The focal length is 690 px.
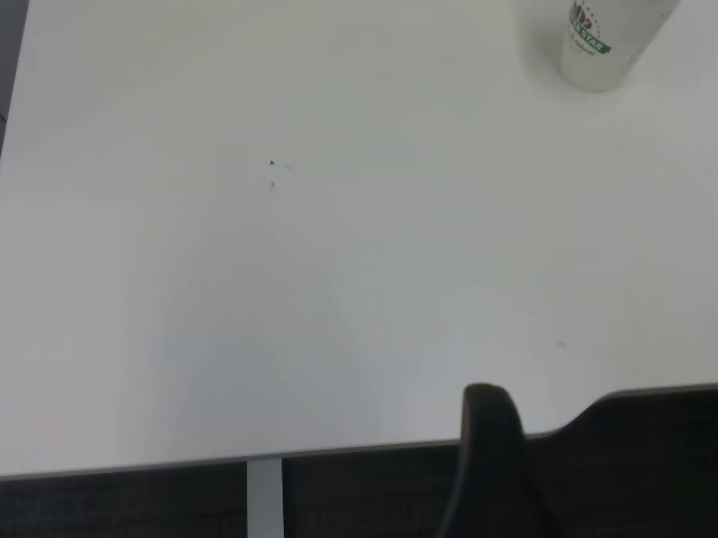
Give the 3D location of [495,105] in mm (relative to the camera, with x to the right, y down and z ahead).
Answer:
(109, -145, 584)

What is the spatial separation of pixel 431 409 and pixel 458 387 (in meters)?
0.025

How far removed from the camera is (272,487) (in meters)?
1.264

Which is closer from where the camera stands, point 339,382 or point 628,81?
point 339,382

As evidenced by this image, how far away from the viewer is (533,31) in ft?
2.031

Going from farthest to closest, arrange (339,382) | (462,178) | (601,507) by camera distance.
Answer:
(601,507) → (462,178) → (339,382)

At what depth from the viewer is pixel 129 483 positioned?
127.3cm

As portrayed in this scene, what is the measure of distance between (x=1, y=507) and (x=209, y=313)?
101.0cm

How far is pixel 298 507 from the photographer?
1257 millimetres

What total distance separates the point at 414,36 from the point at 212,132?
20.0cm

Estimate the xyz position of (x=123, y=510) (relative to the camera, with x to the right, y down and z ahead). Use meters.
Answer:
(-0.438, 0.423, 1.254)

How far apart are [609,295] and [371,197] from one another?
19.5 centimetres

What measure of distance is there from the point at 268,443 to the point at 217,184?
211mm

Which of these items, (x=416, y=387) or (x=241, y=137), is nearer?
(x=416, y=387)

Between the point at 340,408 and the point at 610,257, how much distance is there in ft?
0.774

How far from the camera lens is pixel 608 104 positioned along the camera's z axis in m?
0.587

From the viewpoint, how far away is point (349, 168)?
55.6 centimetres

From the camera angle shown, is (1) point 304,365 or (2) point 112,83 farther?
(2) point 112,83

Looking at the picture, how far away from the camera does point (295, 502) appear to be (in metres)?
1.260

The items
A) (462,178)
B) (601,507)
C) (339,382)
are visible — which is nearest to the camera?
(339,382)

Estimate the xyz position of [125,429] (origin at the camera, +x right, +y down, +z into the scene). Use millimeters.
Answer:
(-162, 103, 464)

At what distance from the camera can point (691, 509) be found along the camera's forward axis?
126.1cm

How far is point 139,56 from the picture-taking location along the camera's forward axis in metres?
0.599
